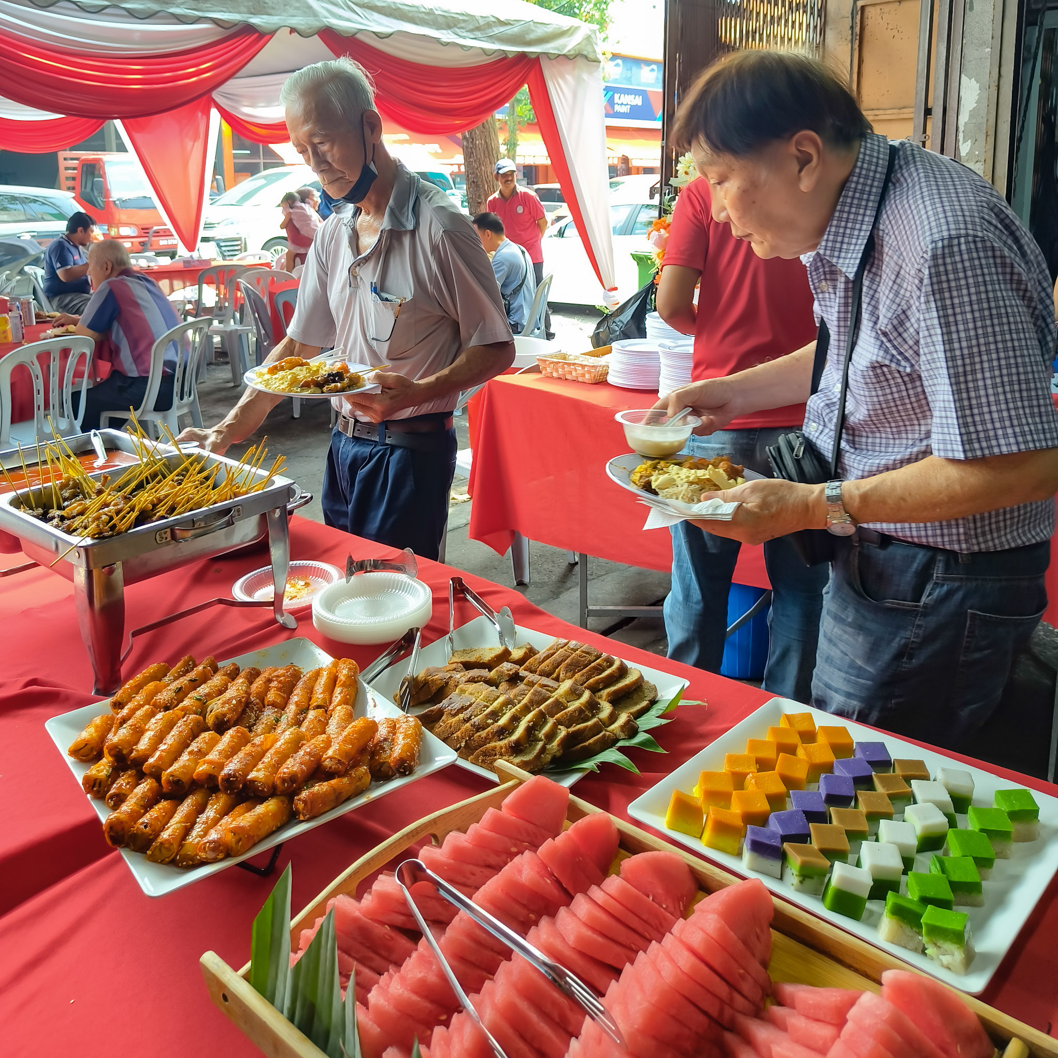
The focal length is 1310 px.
Looking at the picture, what's the actual width of the navy blue trousers at <390, 490> (m)? ~0.31 meters
Which is the more distant of the navy blue trousers at <390, 490> and the metal serving tong at <483, 610>? The navy blue trousers
How far does the metal serving tong at <483, 610> sit from the navy blue trousers at <390, 490> (m)? ~0.97 meters
